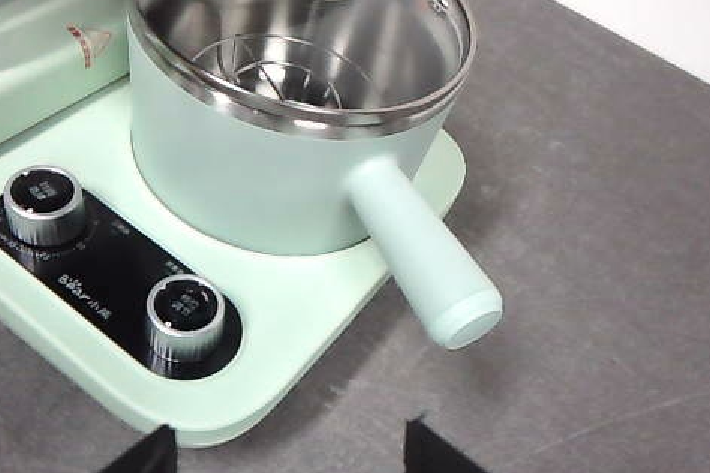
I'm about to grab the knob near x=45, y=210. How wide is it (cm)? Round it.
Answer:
3
